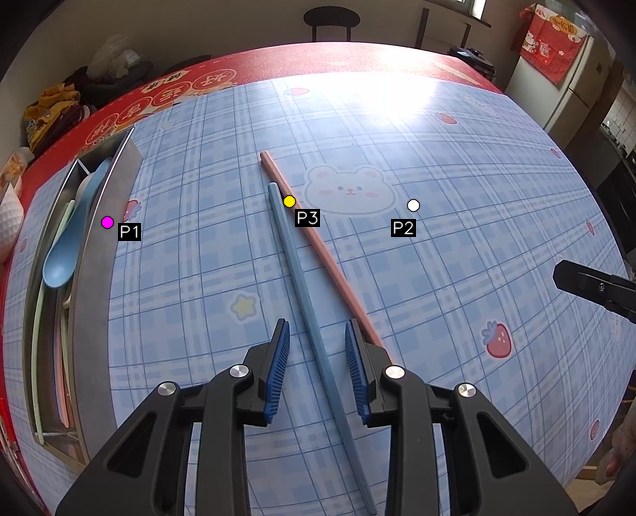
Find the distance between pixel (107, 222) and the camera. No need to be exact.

Approx. 5 inches

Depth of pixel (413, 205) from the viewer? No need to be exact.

Approx. 6 inches

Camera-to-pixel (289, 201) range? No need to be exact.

Approx. 6 inches

